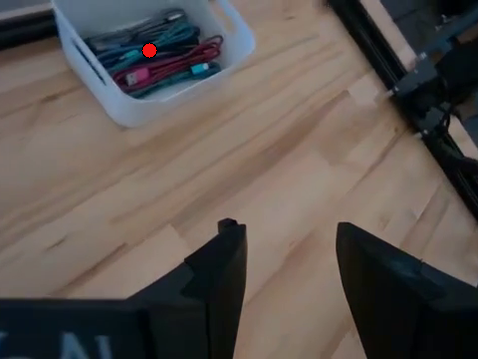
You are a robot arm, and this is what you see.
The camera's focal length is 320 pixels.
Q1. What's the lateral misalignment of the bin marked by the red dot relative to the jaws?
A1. Left 15 cm.

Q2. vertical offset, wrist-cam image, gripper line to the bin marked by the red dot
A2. Up 7 cm.

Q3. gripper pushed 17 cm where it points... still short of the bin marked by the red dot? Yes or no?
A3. Yes.

